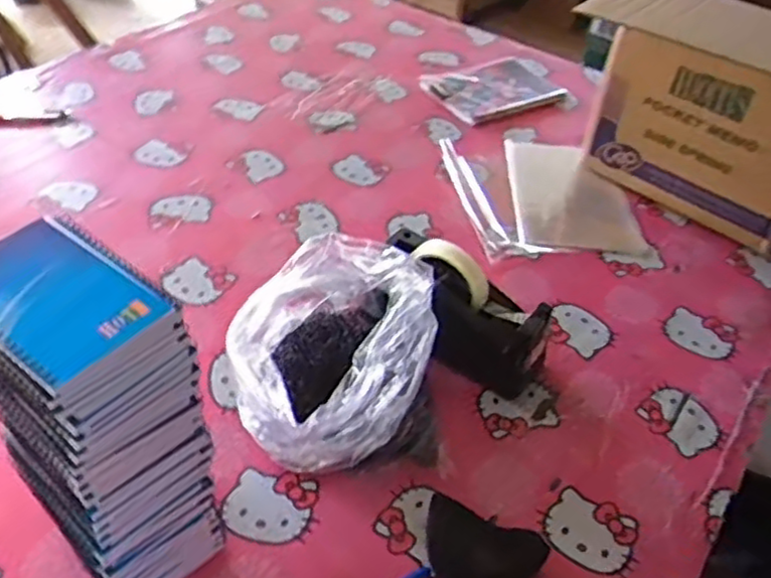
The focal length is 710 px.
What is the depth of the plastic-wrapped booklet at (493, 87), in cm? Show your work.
Edge pixels: (420, 77), (567, 95)
Real span ≈ 26.7 cm
Span in pixels = √((567 − 420)² + (95 − 77)²) = 148 px
Distance = focal length × real span ÷ span in pixels = 710 × 26.7 ÷ 148 = 128.1 cm
